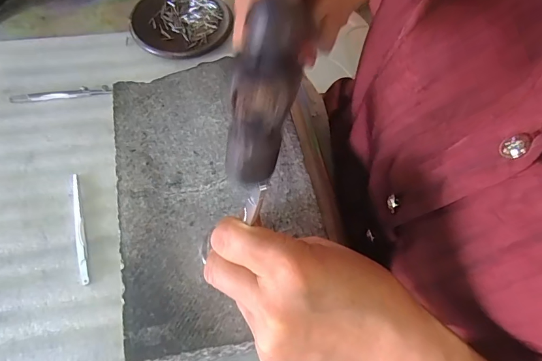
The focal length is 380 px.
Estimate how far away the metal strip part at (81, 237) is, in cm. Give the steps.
Opposite edges: (74, 174), (85, 286)
Physical size across the line of sight ~ 9.8 cm
Size in the image = sqrt((85 - 74)**2 + (286 - 174)**2) = 113 px
Depth = focal length * physical size / size in the image = 380 * 9.8 / 113 = 33.0 cm
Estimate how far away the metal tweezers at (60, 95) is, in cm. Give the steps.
Opposite edges: (10, 100), (111, 90)
Physical size across the line of sight ~ 10.6 cm
Size in the image = sqrt((111 - 10)**2 + (100 - 90)**2) = 101 px
Depth = focal length * physical size / size in the image = 380 * 10.6 / 101 = 39.9 cm
